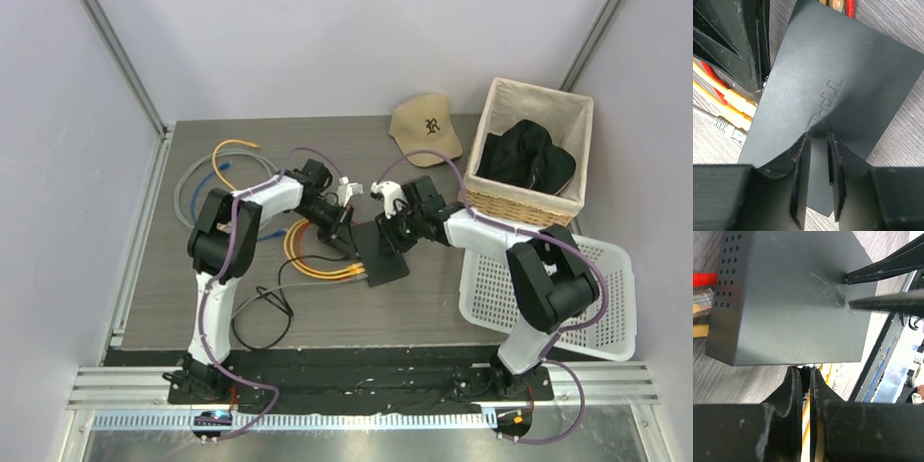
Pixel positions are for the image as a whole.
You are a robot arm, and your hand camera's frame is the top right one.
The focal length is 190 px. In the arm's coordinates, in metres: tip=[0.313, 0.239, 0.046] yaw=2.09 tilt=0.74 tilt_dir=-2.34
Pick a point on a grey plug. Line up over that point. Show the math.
Grey plug: at (728, 128)
Where the gripper would land: (819, 137)
Offset right in the picture ~ -0.091 m
Offset up in the picture ~ 0.000 m
Picture right, in the arm's axes = (cos(yaw), sin(yaw)) = (cos(2.09), sin(2.09)) = (-0.496, 0.868)
Picture up, in the arm's axes = (-sin(yaw), cos(yaw)) = (-0.868, -0.496)
Move = offset right * picture right + offset up * picture up = -0.091 * (-0.496, 0.868) + 0.000 * (-0.868, -0.496) = (0.045, -0.079) m
Goal = tip + move = (0.313, 0.239) + (0.045, -0.079) = (0.358, 0.160) m
Distance to move = sqrt(0.045**2 + (-0.079)**2) = 0.091 m
Lined up before the move (within 0.02 m)? 0.091 >= 0.02, so no
